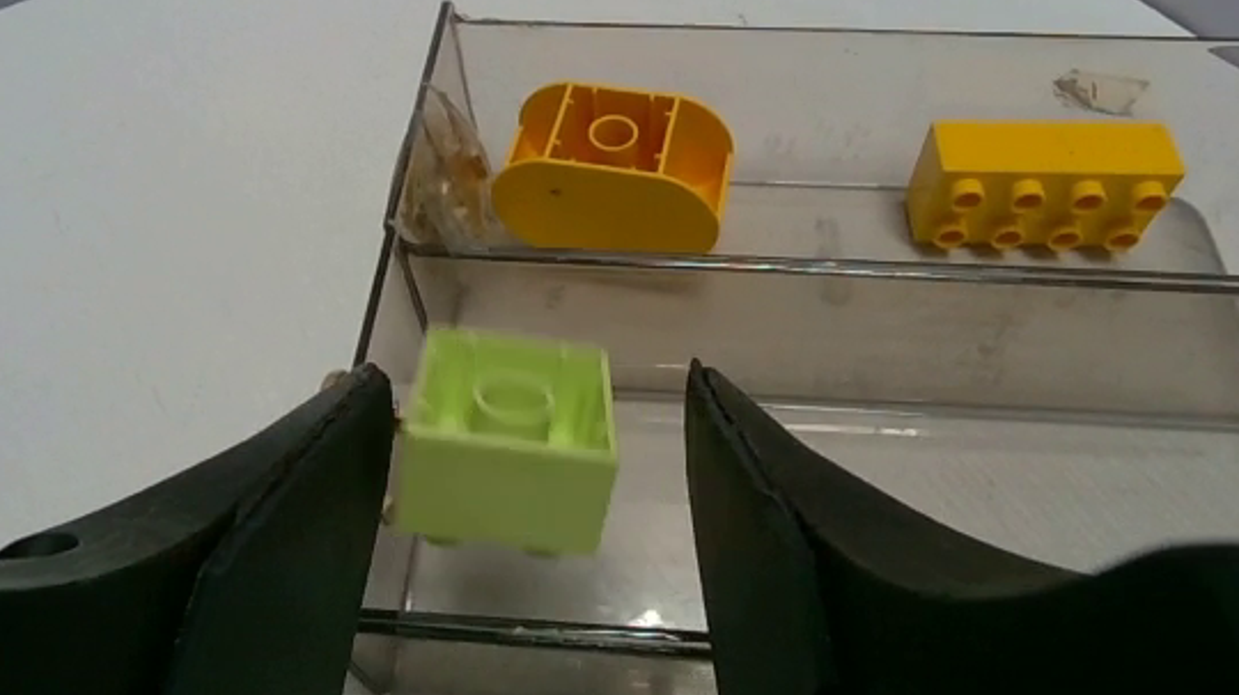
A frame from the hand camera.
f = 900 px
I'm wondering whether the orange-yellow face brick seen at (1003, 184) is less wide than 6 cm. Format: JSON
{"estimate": true}
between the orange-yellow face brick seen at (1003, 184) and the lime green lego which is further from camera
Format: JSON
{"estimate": "orange-yellow face brick"}
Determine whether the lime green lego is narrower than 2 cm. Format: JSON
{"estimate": false}
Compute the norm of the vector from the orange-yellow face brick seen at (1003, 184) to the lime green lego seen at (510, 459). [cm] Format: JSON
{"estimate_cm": 17.7}
